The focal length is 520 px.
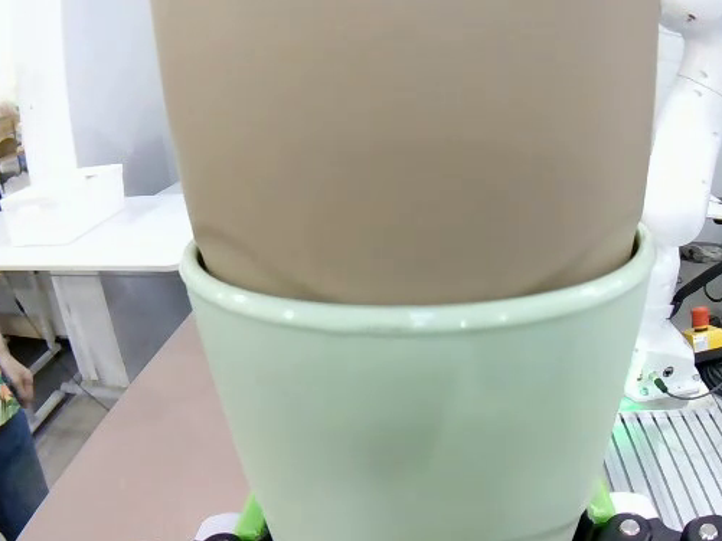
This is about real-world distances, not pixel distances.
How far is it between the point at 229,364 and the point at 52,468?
208.6 cm

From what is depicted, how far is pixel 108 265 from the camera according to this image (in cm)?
111.4

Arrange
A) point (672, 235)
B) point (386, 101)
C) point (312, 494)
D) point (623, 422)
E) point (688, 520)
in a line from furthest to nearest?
1. point (623, 422)
2. point (672, 235)
3. point (688, 520)
4. point (312, 494)
5. point (386, 101)

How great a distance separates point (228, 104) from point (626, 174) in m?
0.05

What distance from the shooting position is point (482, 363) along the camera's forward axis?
0.06 meters

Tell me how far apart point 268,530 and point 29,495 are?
926 mm

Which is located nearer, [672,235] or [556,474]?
[556,474]

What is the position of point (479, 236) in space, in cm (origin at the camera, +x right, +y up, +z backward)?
(1.4, 0.4, -6.0)

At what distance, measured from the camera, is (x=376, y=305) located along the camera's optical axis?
0.06 m

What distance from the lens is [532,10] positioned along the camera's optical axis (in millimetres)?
49

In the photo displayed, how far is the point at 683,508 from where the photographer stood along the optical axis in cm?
57.2

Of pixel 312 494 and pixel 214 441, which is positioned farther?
pixel 214 441

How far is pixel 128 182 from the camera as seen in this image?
207.8 cm

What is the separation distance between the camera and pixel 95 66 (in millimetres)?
1776

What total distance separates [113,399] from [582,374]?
92.20 inches

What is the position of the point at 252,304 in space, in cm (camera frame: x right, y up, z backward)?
(-1.4, -0.4, -6.5)

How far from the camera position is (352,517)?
0.07 metres

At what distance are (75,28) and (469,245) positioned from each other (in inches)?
82.76

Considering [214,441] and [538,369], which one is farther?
[214,441]

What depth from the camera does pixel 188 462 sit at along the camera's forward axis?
0.53 meters

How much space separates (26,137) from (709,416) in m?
2.26

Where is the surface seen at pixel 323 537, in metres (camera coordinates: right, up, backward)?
(-0.006, -0.044, -0.079)

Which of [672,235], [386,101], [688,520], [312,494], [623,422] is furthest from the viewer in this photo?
[623,422]
